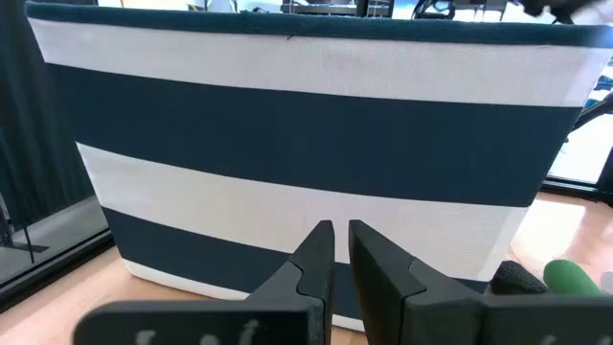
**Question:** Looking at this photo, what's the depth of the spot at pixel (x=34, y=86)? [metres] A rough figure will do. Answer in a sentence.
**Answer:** From where the picture was taken, the spot at pixel (x=34, y=86) is about 1.61 metres away.

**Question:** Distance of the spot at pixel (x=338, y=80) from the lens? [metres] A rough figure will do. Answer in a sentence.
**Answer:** The distance between the lens and the spot at pixel (x=338, y=80) is 0.17 metres.

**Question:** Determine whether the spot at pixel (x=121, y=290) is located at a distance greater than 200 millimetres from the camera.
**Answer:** Yes

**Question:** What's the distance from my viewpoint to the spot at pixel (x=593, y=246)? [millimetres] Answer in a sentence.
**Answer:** The z-distance from the camera to the spot at pixel (x=593, y=246) is 446 millimetres.

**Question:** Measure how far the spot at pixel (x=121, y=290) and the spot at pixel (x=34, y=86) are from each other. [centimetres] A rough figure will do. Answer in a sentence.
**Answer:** Between the spot at pixel (x=121, y=290) and the spot at pixel (x=34, y=86), the distance is 189 centimetres.

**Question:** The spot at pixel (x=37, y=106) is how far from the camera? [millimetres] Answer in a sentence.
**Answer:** The spot at pixel (x=37, y=106) has a depth from the camera of 1640 millimetres.

